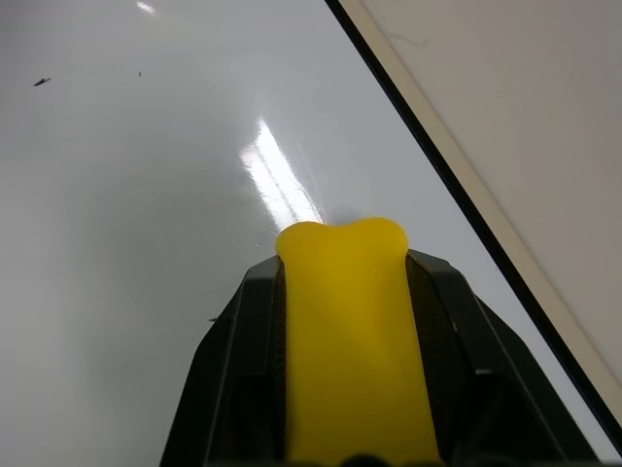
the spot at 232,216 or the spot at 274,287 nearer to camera The spot at 274,287.
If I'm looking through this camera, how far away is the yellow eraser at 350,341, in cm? 8.1 centimetres.
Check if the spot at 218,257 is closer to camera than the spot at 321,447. No.
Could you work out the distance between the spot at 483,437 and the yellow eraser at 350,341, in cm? 2.9 centimetres.
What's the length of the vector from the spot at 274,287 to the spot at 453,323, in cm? 3.4 centimetres.
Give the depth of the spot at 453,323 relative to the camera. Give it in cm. 6.6 centimetres.
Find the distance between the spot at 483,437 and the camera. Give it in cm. 6.5 centimetres.
